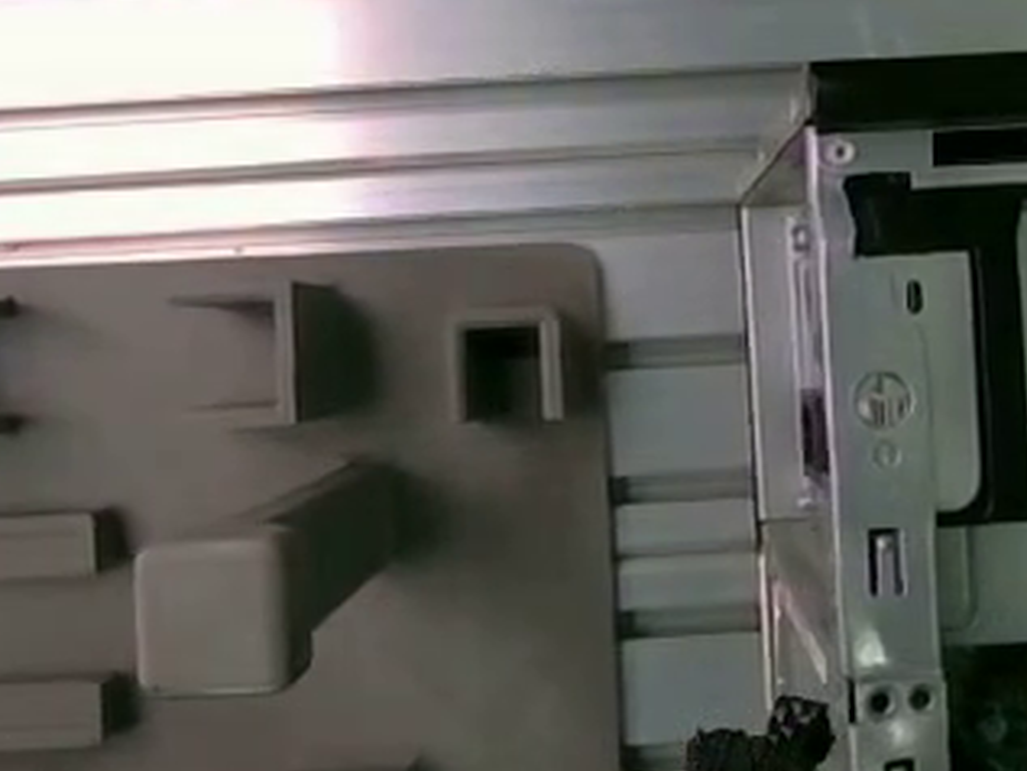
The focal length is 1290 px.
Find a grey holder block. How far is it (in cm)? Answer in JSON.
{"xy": [231, 600], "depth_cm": 23.4}
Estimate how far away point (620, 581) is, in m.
0.380
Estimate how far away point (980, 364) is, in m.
0.214
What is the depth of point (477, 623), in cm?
37.3
